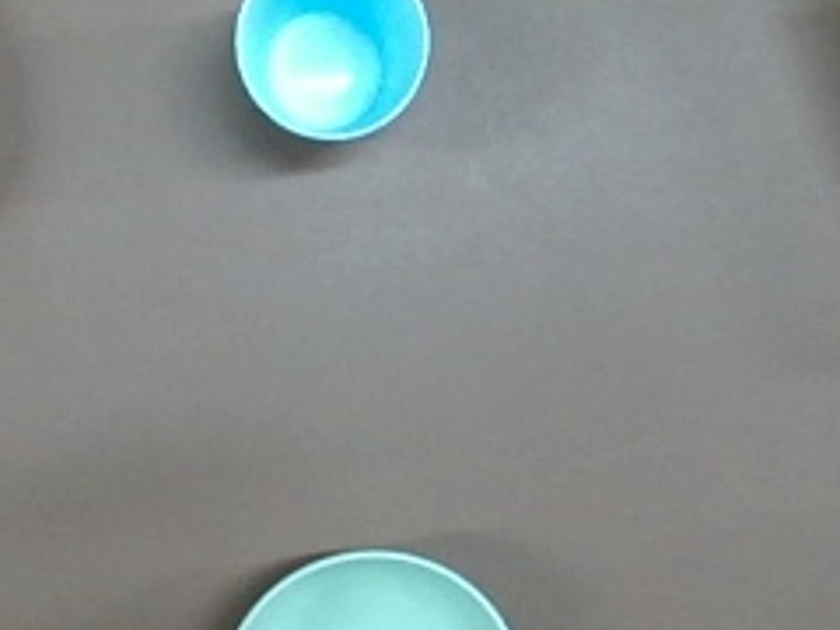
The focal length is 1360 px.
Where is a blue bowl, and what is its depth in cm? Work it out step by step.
Location: (330, 33)
Edges: (236, 42), (428, 42)
Apparent size = 428 - 236 = 192 px
True size: about 8.1 cm
Distance from the camera = focal length * true size / apparent size = 1360 * 8.1 / 192 = 57.4 cm
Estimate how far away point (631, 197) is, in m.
0.625
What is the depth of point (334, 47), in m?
0.595
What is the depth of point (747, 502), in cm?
64.6
